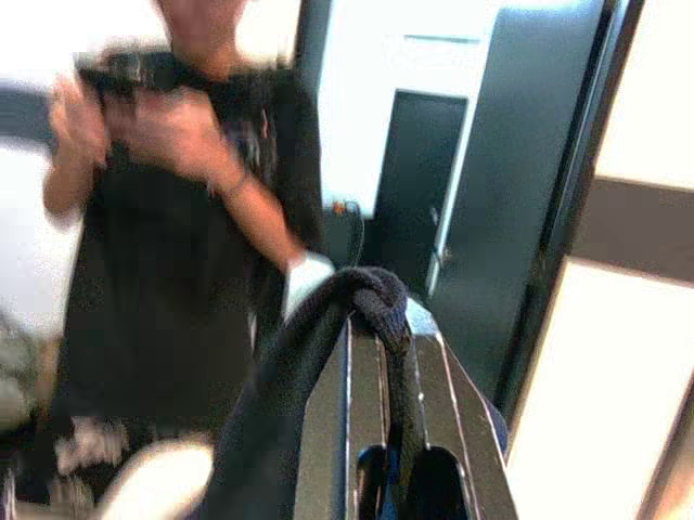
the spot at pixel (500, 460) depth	2.4 in
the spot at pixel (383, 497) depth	2.6 in
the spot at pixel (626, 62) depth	37.0 in
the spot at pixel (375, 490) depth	2.5 in
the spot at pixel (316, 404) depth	2.8 in
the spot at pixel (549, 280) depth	40.9 in
